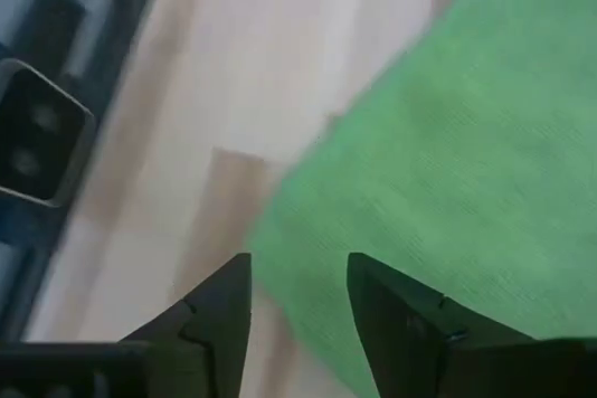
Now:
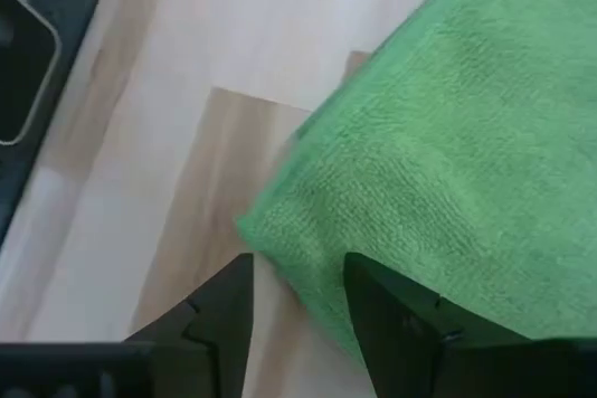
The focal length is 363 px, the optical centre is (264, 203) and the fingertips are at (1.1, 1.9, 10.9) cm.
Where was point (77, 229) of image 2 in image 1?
[105, 269]
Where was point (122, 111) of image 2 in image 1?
[141, 170]
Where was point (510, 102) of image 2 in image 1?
[456, 150]
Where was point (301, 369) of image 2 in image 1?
[296, 385]
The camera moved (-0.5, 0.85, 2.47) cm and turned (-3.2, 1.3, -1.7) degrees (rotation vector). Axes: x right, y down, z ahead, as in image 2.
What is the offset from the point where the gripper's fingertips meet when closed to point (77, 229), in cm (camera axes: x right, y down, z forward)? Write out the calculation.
In image 1: (105, 269)
Lens distortion: small
Corrected for the turn = (105, 269) rotated by (3.2, -1.3, 1.7) degrees = (95, 244)
Shift in x = 95 - 77 = 18 px
Pixels from centre = 95 - 264 = -169 px
Depth = (focal length * move right - pixels from centre * move ahead) / shift = (363 * (-0.5) - (-169) * 2.47) / 18 = (-181.5 - (-417.43)) / 18 = 235.93 / 18 = 13.1 cm
Right of the camera = (x - centre x) * depth / focal length = (77 - 264) * 13.1 / 363 = -6.7 cm
Down from the camera = (y - centre y) * depth / focal length = (229 - 203) * 13.1 / 363 = 0.9 cm
From the fingertips = (right, down, depth) - fingertips = (-6.7, 0.9, 13.1) - (1.1, 1.9, 10.9) = (-7.8, -1.0, 2.2) cm
Between the fingers? no
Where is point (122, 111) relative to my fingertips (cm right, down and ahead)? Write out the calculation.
In image 1: (141, 170)
Lens distortion: small
Corrected for the turn = (141, 170) rotated by (3.2, -1.3, 1.7) degrees = (132, 145)
Shift in y = 145 - 111 = 34 px
Pixels from centre = 145 - 203 = -58 px
Depth = (focal length * move down - pixels from centre * move ahead) / shift = (363 * 0.85 - (-58) * 2.47) / 34 = (308.55 - (-143.26)) / 34 = 451.81 / 34 = 13.3 cm
Right of the camera = (x - centre x) * depth / focal length = (122 - 264) * 13.3 / 363 = -5.2 cm
Down from the camera = (y - centre y) * depth / focal length = (111 - 203) * 13.3 / 363 = -3.4 cm
From the fingertips = (right, down, depth) - fingertips = (-5.2, -3.4, 13.3) - (1.1, 1.9, 10.9) = (-6.3, -5.3, 2.4) cm
Between the fingers? no
